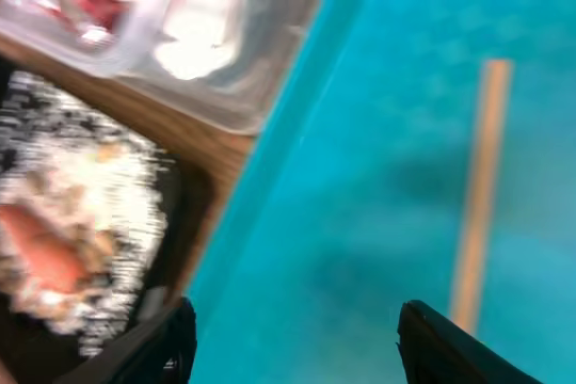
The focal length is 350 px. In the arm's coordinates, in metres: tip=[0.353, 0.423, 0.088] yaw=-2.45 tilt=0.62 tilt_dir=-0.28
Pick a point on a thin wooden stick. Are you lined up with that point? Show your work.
Thin wooden stick: pixel (477, 192)
Going straight down, the gripper lands at: (361, 270)
Gap right in the picture ~ 0.054 m
Gap up in the picture ~ 0.038 m
Picture right, in the arm's axes = (cos(yaw), sin(yaw)) = (cos(-2.45), sin(-2.45)) = (-0.770, -0.638)
Picture up, in the arm's axes = (-sin(yaw), cos(yaw)) = (0.638, -0.770)
Move = gap right * picture right + gap up * picture up = 0.054 * (-0.770, -0.638) + 0.038 * (0.638, -0.770) = (-0.017, -0.064) m
New position = tip + move = (0.353, 0.423) + (-0.017, -0.064) = (0.336, 0.359) m
Length of the move = sqrt((-0.017)**2 + (-0.064)**2) = 0.066 m
Lined up (within 0.02 m)? 0.066 >= 0.02, so no
